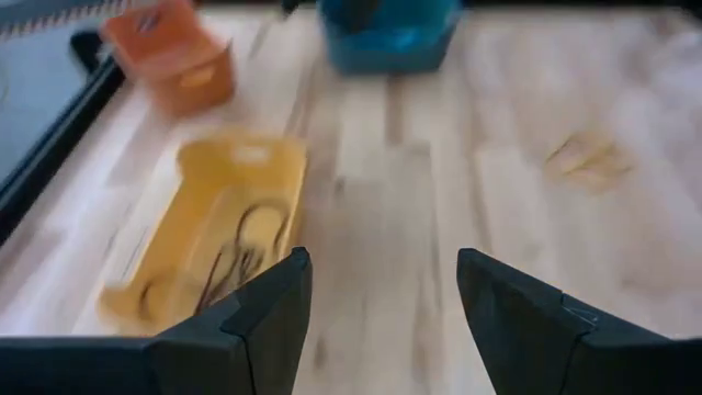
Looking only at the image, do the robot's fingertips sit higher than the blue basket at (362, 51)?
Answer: No.
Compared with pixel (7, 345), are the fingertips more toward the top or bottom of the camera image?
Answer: The fingertips are closer to the top edge than pixel (7, 345).
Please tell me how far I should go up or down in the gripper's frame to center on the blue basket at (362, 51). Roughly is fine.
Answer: Shift 8 cm up.
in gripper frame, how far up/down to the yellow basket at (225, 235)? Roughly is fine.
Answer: Shift 7 cm down.
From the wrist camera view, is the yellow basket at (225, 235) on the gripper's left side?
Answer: Yes
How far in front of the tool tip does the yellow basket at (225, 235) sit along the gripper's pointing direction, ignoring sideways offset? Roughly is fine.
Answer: Roughly 16 cm ahead of the tips.
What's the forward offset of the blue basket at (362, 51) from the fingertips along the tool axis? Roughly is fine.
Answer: About 32 cm along the axis.
